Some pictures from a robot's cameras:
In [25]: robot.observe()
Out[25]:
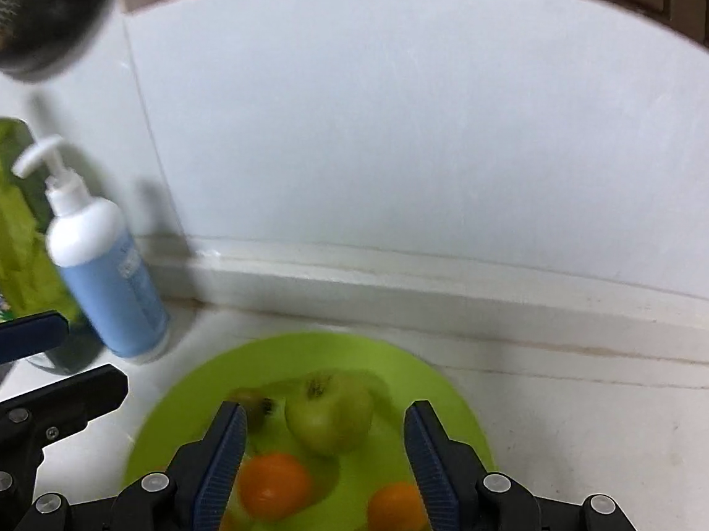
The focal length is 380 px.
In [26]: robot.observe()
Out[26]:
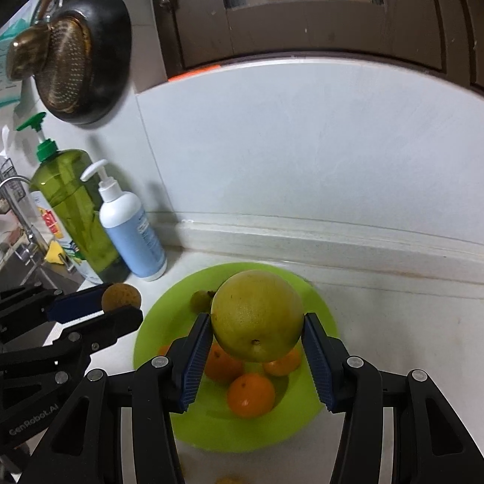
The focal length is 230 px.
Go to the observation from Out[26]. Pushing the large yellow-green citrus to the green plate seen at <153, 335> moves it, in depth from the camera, farther
